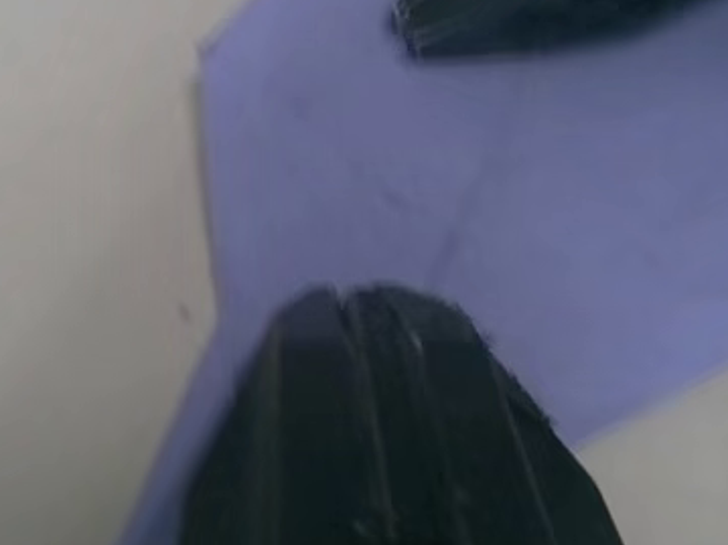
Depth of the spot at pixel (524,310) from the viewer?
10.4 cm
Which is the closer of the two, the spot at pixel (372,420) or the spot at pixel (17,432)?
the spot at pixel (372,420)
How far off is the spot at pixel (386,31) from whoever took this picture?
11.9 cm
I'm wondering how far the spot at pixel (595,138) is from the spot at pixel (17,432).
8.4 cm
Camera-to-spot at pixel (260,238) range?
10.4 cm
